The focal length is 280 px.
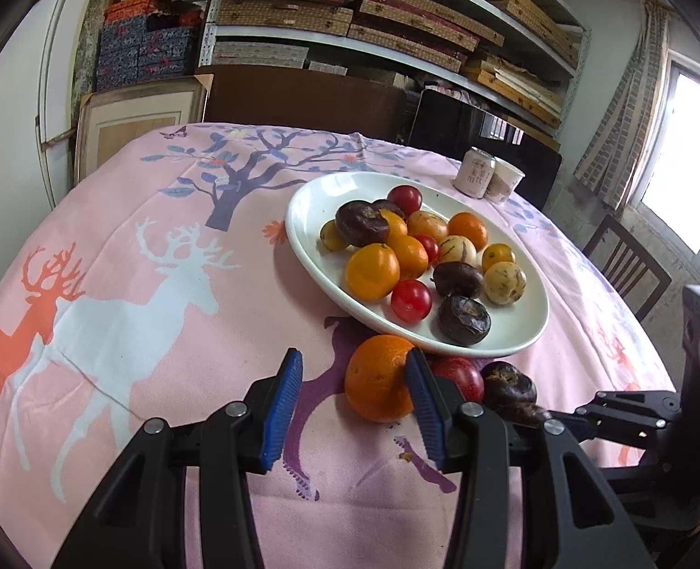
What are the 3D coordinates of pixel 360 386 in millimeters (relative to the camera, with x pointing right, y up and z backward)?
(5, -48, -128)

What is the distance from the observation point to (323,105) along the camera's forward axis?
99.4 cm

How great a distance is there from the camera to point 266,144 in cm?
43.8

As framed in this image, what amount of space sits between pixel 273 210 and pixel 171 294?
5.73 inches

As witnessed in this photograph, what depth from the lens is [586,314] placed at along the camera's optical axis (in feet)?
0.93

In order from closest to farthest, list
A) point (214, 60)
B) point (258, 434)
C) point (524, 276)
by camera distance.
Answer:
1. point (258, 434)
2. point (524, 276)
3. point (214, 60)

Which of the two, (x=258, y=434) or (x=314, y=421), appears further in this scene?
(x=314, y=421)

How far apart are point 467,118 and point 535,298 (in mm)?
1152

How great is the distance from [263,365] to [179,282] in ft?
0.29

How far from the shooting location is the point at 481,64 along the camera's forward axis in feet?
3.10

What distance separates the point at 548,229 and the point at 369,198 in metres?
0.41

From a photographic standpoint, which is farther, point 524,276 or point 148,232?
point 524,276

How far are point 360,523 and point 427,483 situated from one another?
0.04m

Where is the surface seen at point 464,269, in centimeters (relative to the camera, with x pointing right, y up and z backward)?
(8.4, 1.1, -19.8)

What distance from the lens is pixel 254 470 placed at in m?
0.06

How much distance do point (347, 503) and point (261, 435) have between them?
75 millimetres

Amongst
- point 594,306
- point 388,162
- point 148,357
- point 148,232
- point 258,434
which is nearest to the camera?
point 258,434

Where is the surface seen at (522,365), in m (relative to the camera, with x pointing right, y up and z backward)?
(0.145, -0.068, -0.199)

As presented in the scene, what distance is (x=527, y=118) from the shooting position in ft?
3.73

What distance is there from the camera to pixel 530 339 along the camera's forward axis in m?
0.17

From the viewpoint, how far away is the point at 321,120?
1.03m

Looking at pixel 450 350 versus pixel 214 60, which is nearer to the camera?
pixel 450 350

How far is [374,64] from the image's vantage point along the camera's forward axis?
3.305 feet
